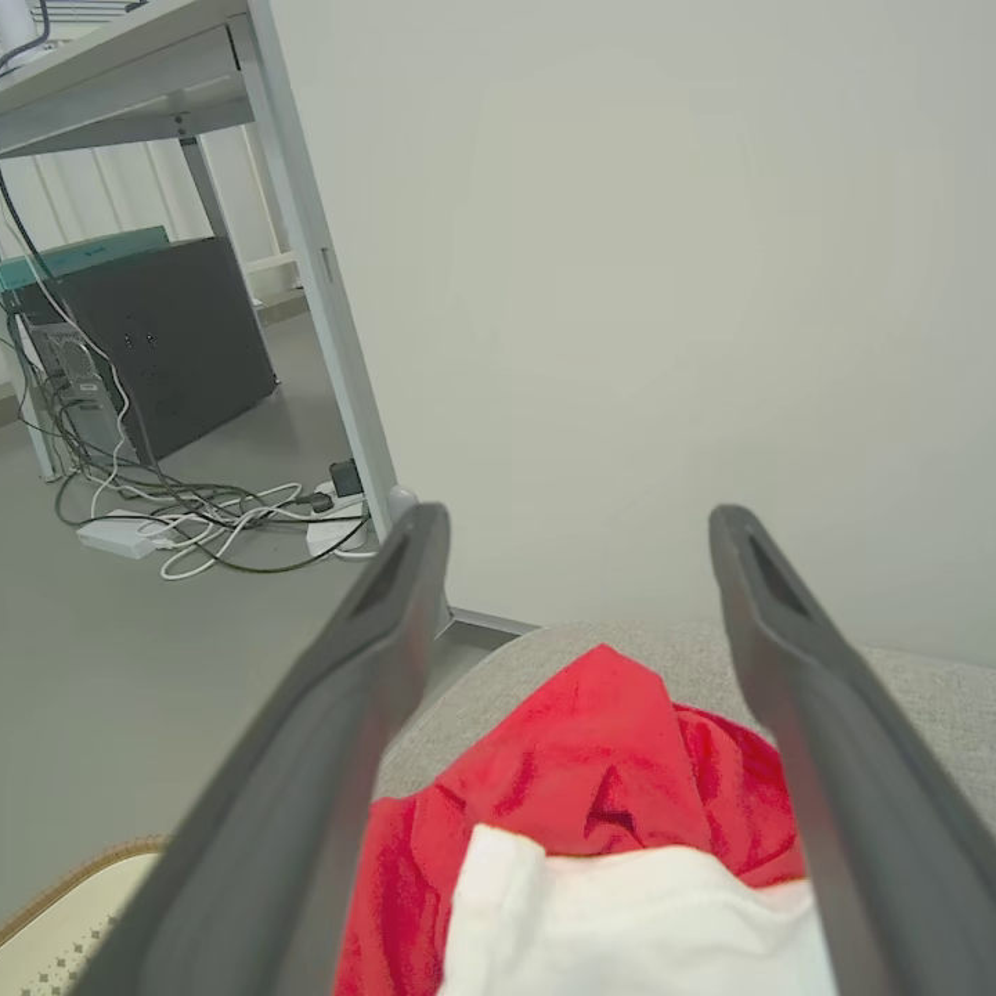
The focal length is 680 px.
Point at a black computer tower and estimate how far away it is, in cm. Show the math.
Location: (161, 302)
Edges: (117, 258), (178, 446)
Size in the image = √((178 - 117)² + (446 - 258)²) = 198 px
Actual size ≈ 44.0 cm
Distance from the camera = focal length · actual size / size in the image = 680 · 44.0 / 198 = 151.1 cm
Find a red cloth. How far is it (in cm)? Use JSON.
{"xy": [609, 772], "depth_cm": 19.0}
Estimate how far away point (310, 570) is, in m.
1.087
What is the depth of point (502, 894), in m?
0.152
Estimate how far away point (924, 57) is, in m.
0.382
